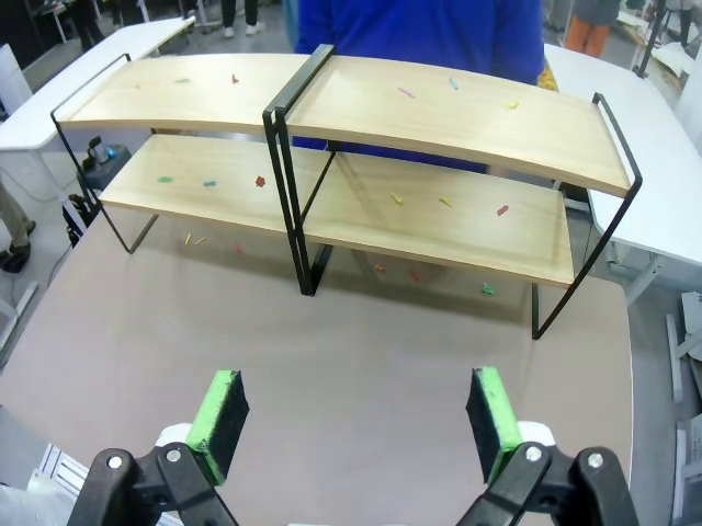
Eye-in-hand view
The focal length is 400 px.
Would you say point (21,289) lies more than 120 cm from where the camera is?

Yes

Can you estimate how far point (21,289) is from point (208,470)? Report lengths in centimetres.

About 248.0 cm apart.

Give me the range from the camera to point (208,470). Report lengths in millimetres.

98 mm.

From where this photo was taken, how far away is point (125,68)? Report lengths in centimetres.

Its depth is about 56.2 cm.

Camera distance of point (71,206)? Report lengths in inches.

62.6 in.

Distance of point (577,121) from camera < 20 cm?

No

